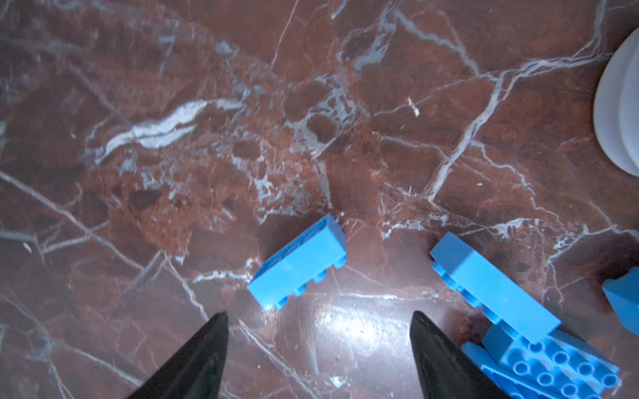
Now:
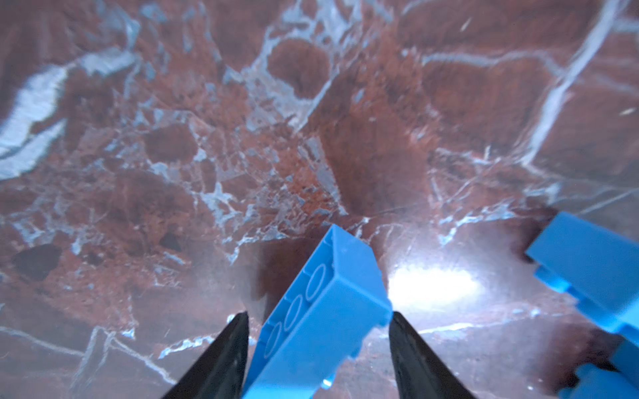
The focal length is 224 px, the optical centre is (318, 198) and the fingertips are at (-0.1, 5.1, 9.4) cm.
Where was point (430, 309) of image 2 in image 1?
[370, 280]
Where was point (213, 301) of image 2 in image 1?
[241, 246]
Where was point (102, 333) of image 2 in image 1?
[162, 256]
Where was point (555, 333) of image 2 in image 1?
[448, 315]
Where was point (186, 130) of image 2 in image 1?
[257, 144]
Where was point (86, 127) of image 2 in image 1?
[205, 131]
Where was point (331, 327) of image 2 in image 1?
[312, 255]
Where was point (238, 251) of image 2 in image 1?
[266, 217]
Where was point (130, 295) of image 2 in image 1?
[191, 232]
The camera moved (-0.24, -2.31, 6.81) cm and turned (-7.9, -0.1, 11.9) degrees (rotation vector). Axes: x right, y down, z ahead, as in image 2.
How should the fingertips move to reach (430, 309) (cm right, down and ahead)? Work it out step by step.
In image 1: (370, 280)
Lens distortion: small
Without the rotation = (370, 280) rotated by (7.9, 0.1, -11.9) degrees = (381, 235)
Disparity in y = 235 − 309 = -74 px
Pixels from centre = 235 − 198 = 37 px
Depth = (focal length × move down − pixels from centre × move ahead) / disparity = (224 × (-2.31) − 37 × 6.81) / (-74) = (-517.44 − 251.97) / (-74) = -769.41 / (-74) = 10.4 cm
Right of the camera ≈ 5.2 cm
Down from the camera ≈ 4.8 cm
From the fingertips = (right, down, depth) − fingertips = (5.2, 4.8, 10.4) − (-0.1, 5.1, 9.4) = (5.3, -0.3, 1.0) cm
Is that point where the fingertips would close? no
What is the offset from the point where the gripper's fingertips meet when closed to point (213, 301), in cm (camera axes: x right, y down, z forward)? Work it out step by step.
In image 1: (241, 246)
Lens distortion: small
Without the rotation = (241, 246) rotated by (7.9, 0.1, -11.9) degrees = (251, 229)
Disparity in y = 229 − 301 = -72 px
Pixels from centre = 229 − 198 = 31 px
Depth = (focal length × move down − pixels from centre × move ahead) / disparity = (224 × (-2.31) − 31 × 6.81) / (-72) = (-517.44 − 211.11) / (-72) = -728.55 / (-72) = 10.1 cm
Right of the camera ≈ -4.7 cm
Down from the camera ≈ 4.3 cm
From the fingertips = (right, down, depth) − fingertips = (-4.7, 4.3, 10.1) − (-0.1, 5.1, 9.4) = (-4.6, -0.8, 0.7) cm
Is that point where the fingertips would close? maybe
